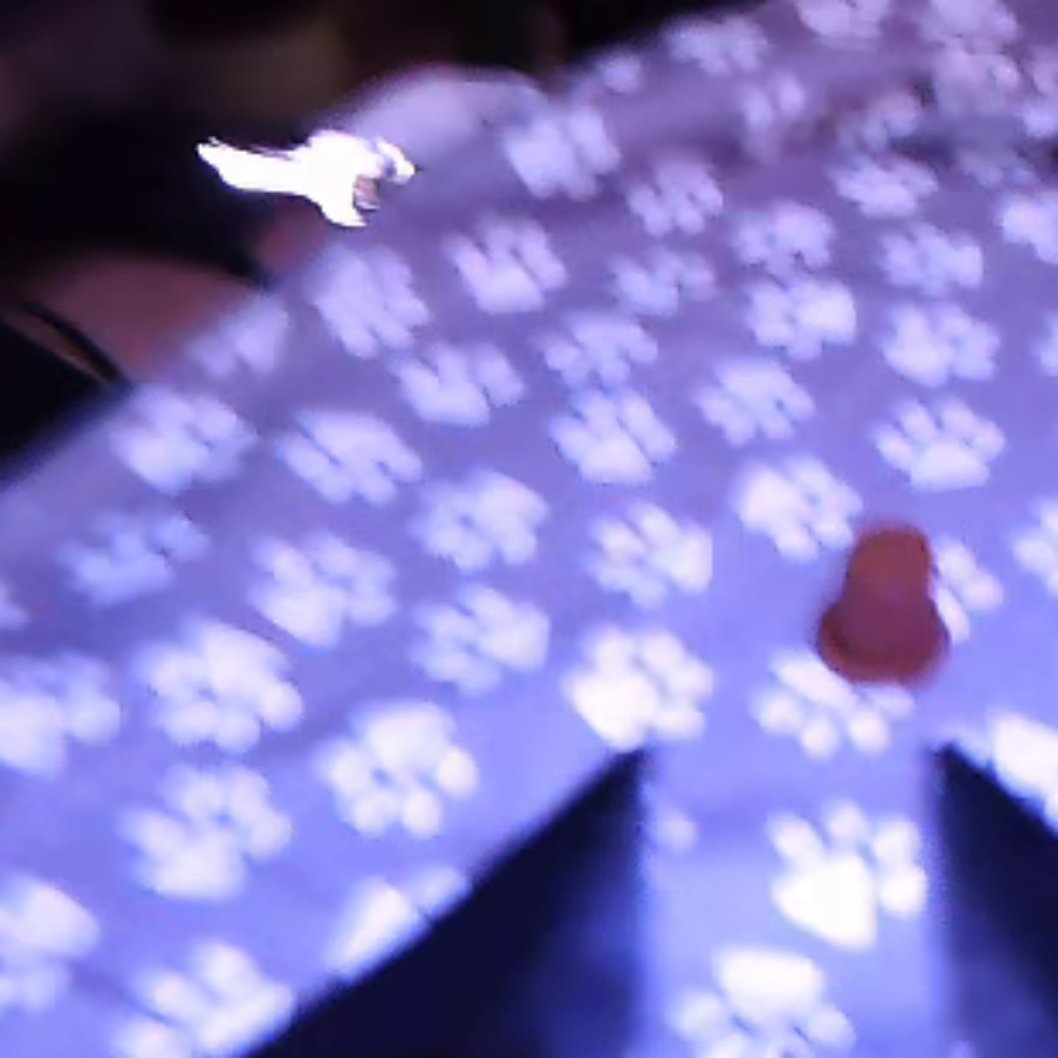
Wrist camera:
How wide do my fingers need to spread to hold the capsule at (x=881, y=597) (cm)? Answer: 2.6
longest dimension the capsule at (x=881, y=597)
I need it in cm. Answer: 3.7
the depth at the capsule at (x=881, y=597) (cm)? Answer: 34.1
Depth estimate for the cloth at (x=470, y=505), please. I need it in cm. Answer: 40.9
